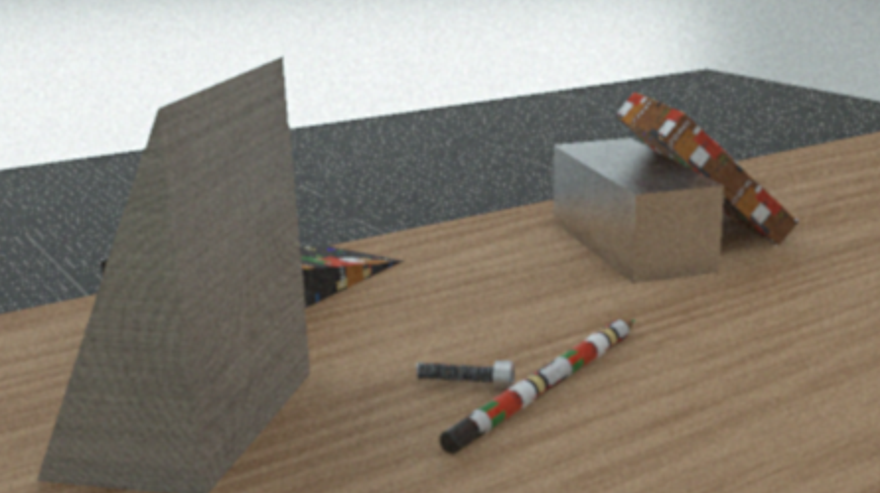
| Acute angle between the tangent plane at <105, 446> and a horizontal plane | 90° |
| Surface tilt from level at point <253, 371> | 90° |
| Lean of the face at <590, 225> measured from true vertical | 0° |
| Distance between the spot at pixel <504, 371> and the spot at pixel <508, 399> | 2.5 cm |
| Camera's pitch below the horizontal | 18° |
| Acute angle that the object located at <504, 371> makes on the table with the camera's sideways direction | 13° |
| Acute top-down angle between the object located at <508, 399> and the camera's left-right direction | 52° |
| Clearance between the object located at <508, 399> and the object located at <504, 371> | 0.5 cm |
